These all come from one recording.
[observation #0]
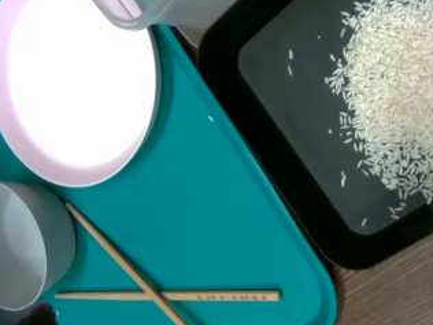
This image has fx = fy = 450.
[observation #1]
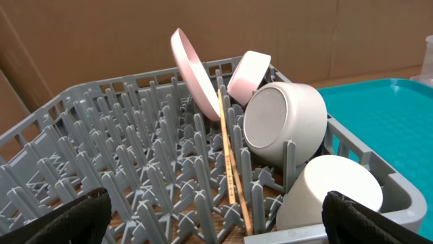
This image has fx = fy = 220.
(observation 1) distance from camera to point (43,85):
59cm
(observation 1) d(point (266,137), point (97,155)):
32cm
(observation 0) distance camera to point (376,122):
29cm
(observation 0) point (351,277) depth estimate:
31cm
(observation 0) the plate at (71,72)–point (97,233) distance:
14cm
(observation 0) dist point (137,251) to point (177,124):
12cm
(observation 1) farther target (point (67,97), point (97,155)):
point (67,97)
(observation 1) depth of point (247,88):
42cm
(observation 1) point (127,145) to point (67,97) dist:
22cm
